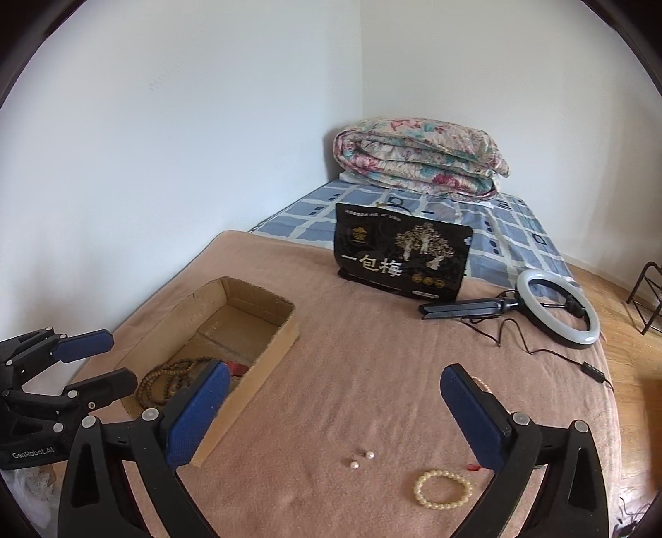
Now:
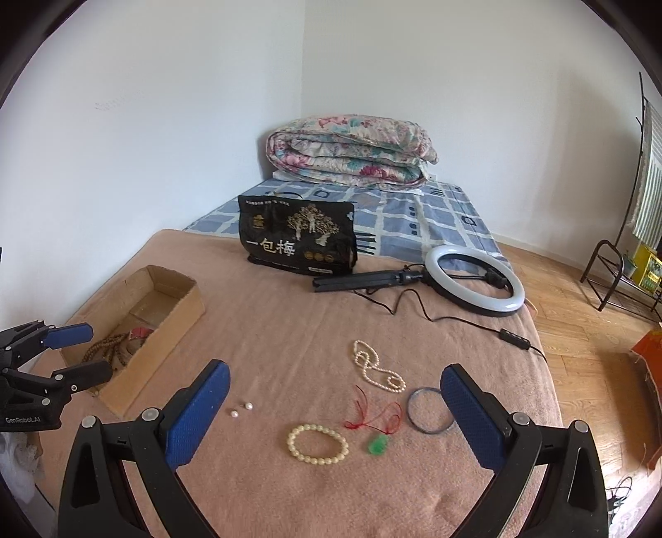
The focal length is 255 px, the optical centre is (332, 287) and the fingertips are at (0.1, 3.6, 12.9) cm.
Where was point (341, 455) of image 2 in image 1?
[465, 498]
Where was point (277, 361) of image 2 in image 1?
[395, 402]
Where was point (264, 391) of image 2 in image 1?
[385, 437]
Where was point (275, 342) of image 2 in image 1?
[390, 378]
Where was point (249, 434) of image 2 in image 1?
[371, 486]
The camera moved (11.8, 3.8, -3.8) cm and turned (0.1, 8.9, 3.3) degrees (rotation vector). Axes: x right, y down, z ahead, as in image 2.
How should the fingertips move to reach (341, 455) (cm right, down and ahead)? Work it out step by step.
In image 1: (465, 498)
Lens distortion: too large to triangulate
Depth by eye ≈ 23.6 cm
Right of the camera ≈ 1.0 cm
Down from the camera ≈ 18.4 cm
Offset = (right, down, depth) − fingertips = (1.0, 18.4, 23.6) − (0.1, 3.6, 12.9) = (0.9, 14.8, 10.7) cm
Would the fingertips close on that exact spot? no
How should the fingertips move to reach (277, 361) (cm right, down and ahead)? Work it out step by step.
In image 1: (395, 402)
Lens distortion: too large to triangulate
Depth by eye ≈ 34.0 cm
Right of the camera ≈ -7.8 cm
Down from the camera ≈ 10.4 cm
Offset = (right, down, depth) − fingertips = (-7.8, 10.4, 34.0) − (0.1, 3.6, 12.9) = (-7.9, 6.8, 21.1) cm
Would the fingertips close on that exact spot? no
